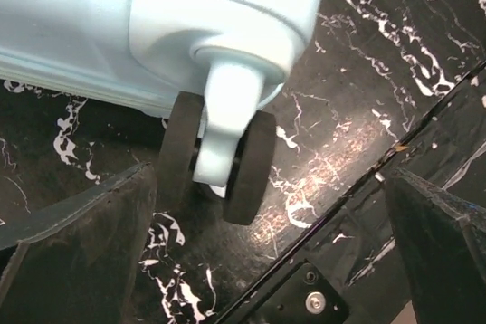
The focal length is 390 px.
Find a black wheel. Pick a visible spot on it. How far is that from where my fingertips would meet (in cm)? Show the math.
Where the fingertips would meet: at (269, 173), depth ≈ 14.9 cm
Black wheel: at (249, 177), depth ≈ 16.6 cm
Ahead = object depth - fingertip depth = 16.6 - 14.9 = 1.7 cm
Right of the fingertips ≈ -0.9 cm
Down from the fingertips ≈ 0.4 cm
Total distance = √(ahead² + right² + down²) = √(1.7² + (-0.9)² + 0.4²) = 2.0 cm
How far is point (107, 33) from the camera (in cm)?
15.8
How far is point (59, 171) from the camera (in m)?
0.343
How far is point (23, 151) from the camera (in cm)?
33.9
